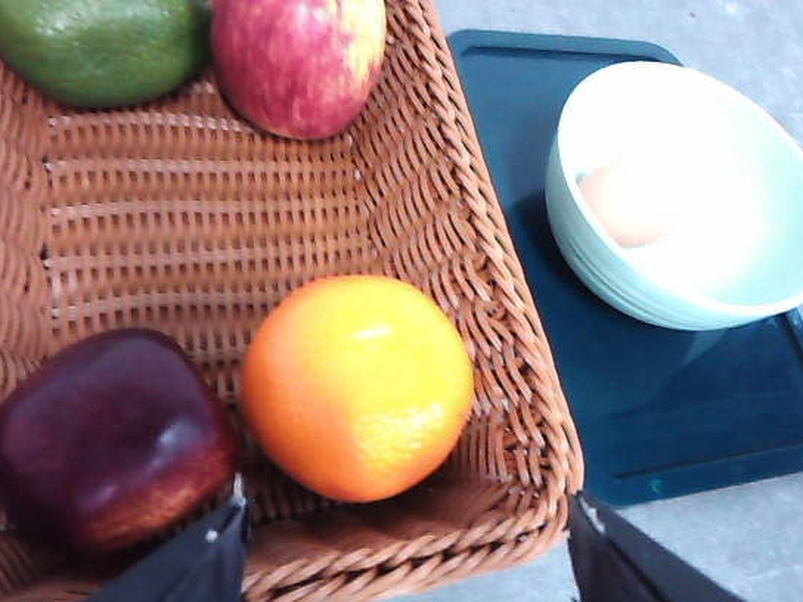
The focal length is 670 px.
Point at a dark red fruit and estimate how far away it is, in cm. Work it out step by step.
Location: (109, 438)
Edge pixels: (46, 362), (163, 529)
Size in the image = sqrt((163 - 46)**2 + (529 - 362)**2) = 204 px
Actual size ~ 5.7 cm
Depth = focal length * actual size / size in the image = 670 * 5.7 / 204 = 18.7 cm
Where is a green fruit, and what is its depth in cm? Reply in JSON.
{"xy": [98, 43], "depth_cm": 25.1}
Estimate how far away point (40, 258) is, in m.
0.252
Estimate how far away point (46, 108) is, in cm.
27.9
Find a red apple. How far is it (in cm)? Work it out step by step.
Location: (297, 58)
Edge pixels: (216, 70), (380, 70)
Size in the image = 380 - 216 = 164 px
Actual size ~ 6.7 cm
Depth = focal length * actual size / size in the image = 670 * 6.7 / 164 = 27.4 cm
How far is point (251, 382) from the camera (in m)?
0.214
